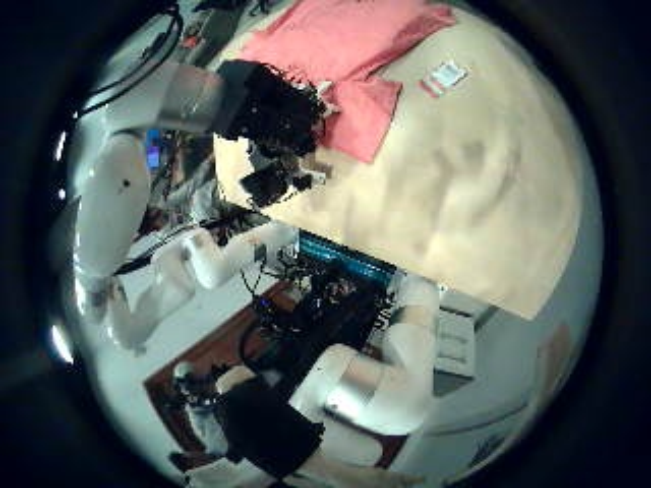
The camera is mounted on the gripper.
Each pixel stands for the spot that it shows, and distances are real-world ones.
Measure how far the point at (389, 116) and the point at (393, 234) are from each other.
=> Roughly 22.1 centimeters in a straight line.
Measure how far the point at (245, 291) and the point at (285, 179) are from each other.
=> Roughly 188.8 centimeters in a straight line.
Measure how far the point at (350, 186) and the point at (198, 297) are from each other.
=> Roughly 213.7 centimeters in a straight line.
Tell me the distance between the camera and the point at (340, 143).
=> It's about 27.1 centimeters away.
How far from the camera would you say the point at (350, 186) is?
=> It's roughly 30.3 centimeters from the lens.
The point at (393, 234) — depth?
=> Around 29.1 centimeters.
